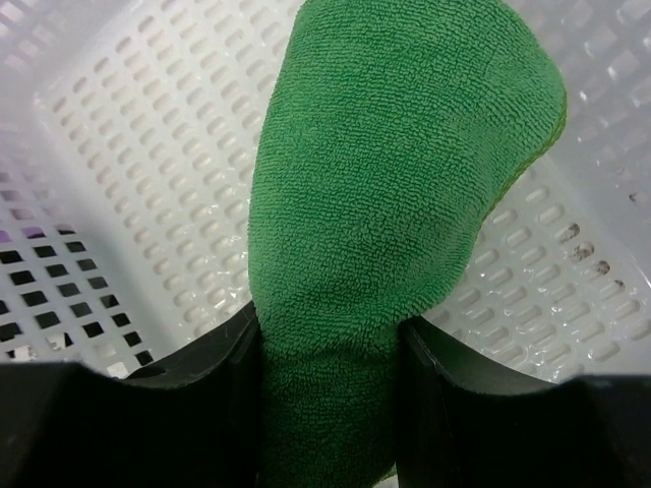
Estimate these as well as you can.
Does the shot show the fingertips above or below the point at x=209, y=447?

The fingertips appear above the point at x=209, y=447 in the shot.

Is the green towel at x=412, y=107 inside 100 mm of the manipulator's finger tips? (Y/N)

Y

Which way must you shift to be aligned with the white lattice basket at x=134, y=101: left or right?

It's left for the white lattice basket.

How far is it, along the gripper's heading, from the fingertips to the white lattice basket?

Around 117 mm to go.

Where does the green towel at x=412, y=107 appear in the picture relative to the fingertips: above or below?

In the picture, the green towel at x=412, y=107 is above the fingertips.

